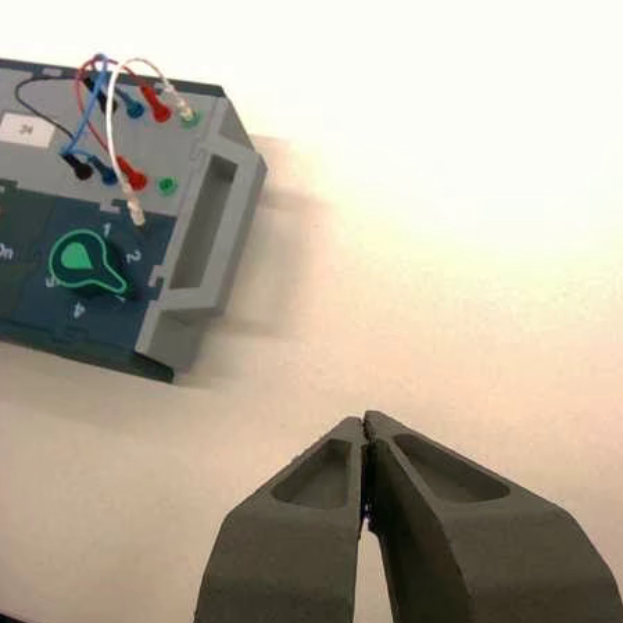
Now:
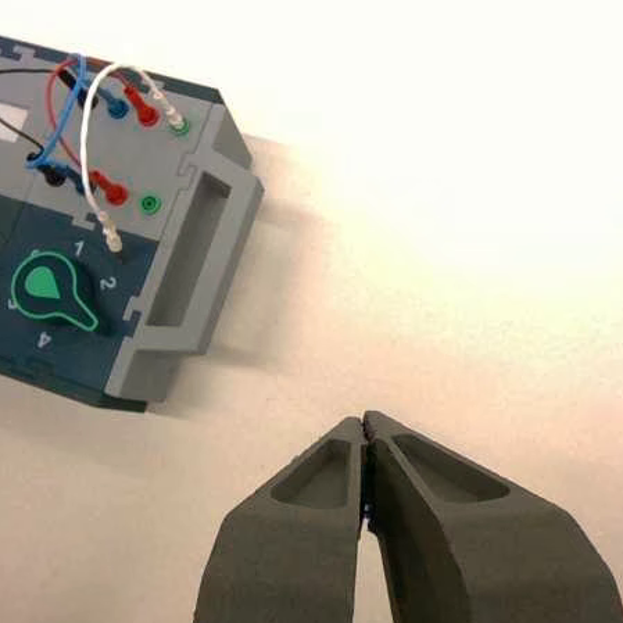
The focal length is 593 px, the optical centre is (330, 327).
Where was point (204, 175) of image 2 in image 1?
[213, 157]
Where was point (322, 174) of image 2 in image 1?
[320, 161]
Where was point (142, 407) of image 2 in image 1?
[169, 376]
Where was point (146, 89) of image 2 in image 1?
[159, 91]
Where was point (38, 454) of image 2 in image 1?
[75, 432]
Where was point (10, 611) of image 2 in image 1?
[55, 580]
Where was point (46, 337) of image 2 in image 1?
[80, 308]
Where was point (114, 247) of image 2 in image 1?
[138, 220]
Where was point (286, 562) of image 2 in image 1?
on the gripper
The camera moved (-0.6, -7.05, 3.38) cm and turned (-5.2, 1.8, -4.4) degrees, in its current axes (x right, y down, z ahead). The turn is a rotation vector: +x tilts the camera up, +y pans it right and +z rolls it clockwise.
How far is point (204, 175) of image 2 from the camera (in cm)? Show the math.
Match in image 1: (213, 157)
Lens distortion: small
With the camera's turn undone = (213, 157) rotated by (5.2, -1.8, 4.4) degrees = (206, 86)
Parallax in y = 86 - 175 = -89 px
Pixels from centre = 86 - 327 = -241 px
Depth = (focal length * move down - pixels from centre * move ahead) / parallax = (593 * (-7.05) - (-241) * 3.38) / (-89) = (-4180.65 - (-814.58)) / (-89) = -3366.07 / (-89) = 37.8 cm
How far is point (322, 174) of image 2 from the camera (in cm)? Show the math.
Match in image 1: (320, 161)
Lens distortion: small
With the camera's turn undone = (320, 161) rotated by (5.2, -1.8, 4.4) degrees = (316, 100)
Parallax in y = 100 - 174 = -74 px
Pixels from centre = 100 - 327 = -227 px
Depth = (focal length * move down - pixels from centre * move ahead) / parallax = (593 * (-7.05) - (-227) * 3.38) / (-74) = (-4180.65 - (-767.26)) / (-74) = -3413.39 / (-74) = 46.1 cm
